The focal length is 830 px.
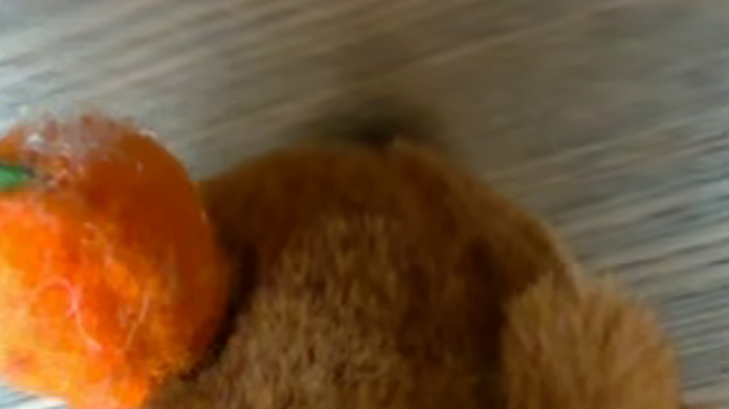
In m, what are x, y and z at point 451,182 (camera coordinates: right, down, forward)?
(0.009, -0.002, 0.084)

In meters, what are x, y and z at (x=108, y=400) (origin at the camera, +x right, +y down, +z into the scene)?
(-0.021, 0.016, 0.069)

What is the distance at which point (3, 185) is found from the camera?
0.07m

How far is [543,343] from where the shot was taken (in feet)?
0.23

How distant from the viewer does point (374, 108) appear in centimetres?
10.2

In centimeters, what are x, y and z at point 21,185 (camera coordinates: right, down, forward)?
(-2.7, -0.1, 6.5)

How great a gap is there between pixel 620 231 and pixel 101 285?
0.223 feet

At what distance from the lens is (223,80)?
102 millimetres

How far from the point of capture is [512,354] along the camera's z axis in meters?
0.07

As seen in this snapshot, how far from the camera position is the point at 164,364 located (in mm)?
68

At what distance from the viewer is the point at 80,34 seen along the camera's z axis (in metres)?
0.10

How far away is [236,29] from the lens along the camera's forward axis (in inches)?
3.90

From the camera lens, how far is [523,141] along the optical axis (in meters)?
0.10

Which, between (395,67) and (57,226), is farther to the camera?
(395,67)

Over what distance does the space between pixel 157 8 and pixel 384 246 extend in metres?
0.04

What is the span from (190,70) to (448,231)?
4.2 cm

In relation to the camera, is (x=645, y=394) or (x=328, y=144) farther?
(x=328, y=144)

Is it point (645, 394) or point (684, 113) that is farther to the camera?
point (684, 113)

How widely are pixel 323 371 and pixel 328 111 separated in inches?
1.71
